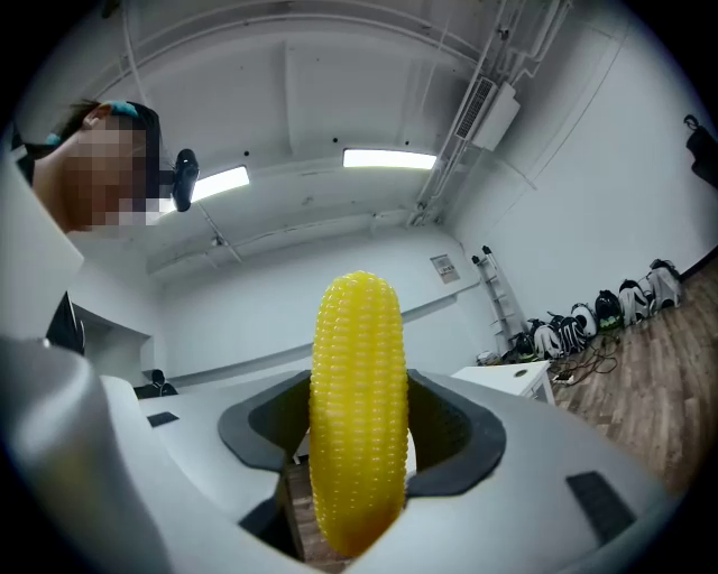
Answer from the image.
how far away is the point at 456,340 from the point at 268,170
I need it in feet.
11.6 ft
Is the point at 268,170 at less than 2.5 ft from the camera? Yes or no?
no
Tell me the distance from the viewpoint to the point at 480,318. I need it in feet.
8.8 ft
Tell me which of the point at 248,316 and the point at 429,285 sits nearer to the lens.
the point at 248,316
From the point at 480,318, how far is the point at 248,316 in feet?
12.5 ft
Camera distance of the point at 439,251 in feet?
10.2 ft
